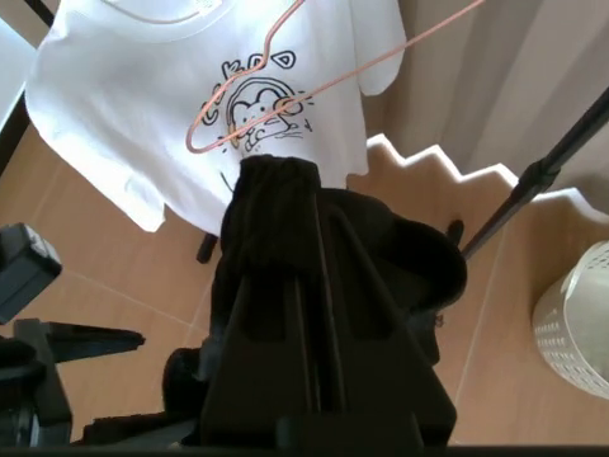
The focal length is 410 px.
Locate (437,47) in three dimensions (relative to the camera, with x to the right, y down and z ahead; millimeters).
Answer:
(281, -385, 901)

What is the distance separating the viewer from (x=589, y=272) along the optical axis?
1.172 m

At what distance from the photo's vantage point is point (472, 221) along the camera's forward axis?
4.324ft

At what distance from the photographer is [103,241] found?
1.468m

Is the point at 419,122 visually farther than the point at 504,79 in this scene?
Yes

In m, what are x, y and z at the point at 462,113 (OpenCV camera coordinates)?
(0.413, -0.302, 1.121)

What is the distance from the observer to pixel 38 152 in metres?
1.645

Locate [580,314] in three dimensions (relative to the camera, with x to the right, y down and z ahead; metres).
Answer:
(0.748, 0.233, 1.183)

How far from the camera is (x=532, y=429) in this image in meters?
1.140

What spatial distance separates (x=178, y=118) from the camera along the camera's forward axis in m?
0.576

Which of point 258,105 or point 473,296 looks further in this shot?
point 473,296

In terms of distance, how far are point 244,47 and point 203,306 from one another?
3.217 ft

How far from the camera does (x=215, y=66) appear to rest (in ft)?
1.791

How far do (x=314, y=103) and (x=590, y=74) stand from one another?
58.7 cm

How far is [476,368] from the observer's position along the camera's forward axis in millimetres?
1198

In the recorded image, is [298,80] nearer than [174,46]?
No

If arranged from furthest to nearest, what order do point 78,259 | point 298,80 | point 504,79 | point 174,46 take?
point 78,259, point 504,79, point 298,80, point 174,46

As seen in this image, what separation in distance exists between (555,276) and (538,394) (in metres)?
0.332

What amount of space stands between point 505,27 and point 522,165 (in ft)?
1.758

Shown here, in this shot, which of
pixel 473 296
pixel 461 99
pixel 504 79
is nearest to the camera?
pixel 504 79

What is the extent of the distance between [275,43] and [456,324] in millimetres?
984

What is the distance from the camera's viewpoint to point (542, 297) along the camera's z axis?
116.9cm

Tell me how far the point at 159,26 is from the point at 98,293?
1.193 m
